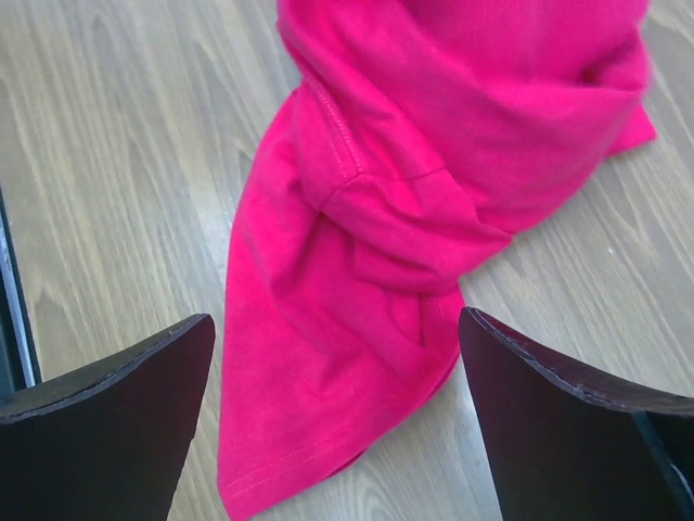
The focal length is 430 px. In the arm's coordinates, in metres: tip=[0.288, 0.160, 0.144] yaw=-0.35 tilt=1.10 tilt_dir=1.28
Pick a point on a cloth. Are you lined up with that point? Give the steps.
Cloth: pixel (441, 124)
Where the gripper would land if it went straight down: (360, 335)
Error right in the picture ≈ 0.046 m
Error up in the picture ≈ 0.091 m
Picture right, in the arm's axes = (cos(yaw), sin(yaw)) = (cos(-0.35), sin(-0.35)) = (0.939, -0.343)
Picture up, in the arm's axes = (-sin(yaw), cos(yaw)) = (0.343, 0.939)
Move = error right × picture right + error up × picture up = 0.046 × (0.939, -0.343) + 0.091 × (0.343, 0.939) = (0.074, 0.070) m
Goal = tip + move = (0.288, 0.160) + (0.074, 0.070) = (0.362, 0.230) m
Distance to move = √(0.074² + 0.070²) = 0.102 m
Lined up (within 0.02 m)? 0.102 ≥ 0.02, so no
